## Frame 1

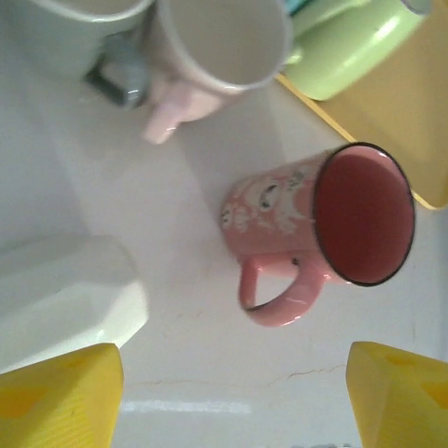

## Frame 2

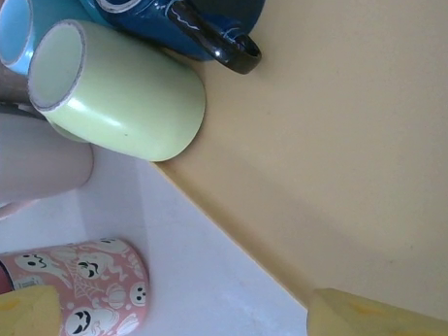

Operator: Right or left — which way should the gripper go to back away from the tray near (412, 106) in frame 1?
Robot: left
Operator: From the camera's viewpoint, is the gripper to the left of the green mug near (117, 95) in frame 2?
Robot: nope
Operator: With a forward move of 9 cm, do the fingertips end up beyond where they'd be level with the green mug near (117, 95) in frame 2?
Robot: nope
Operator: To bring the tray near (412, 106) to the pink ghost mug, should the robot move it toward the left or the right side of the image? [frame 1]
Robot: left
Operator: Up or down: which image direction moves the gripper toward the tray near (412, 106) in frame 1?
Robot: up
